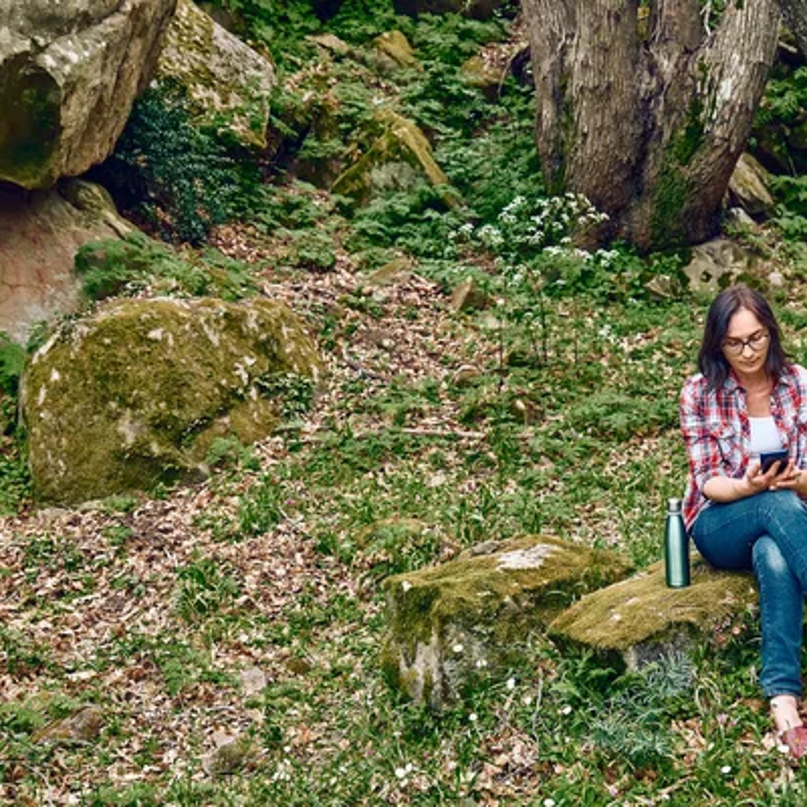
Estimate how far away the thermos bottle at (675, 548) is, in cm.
489.1
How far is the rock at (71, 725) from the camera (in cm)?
569.5
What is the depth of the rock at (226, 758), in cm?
532.8
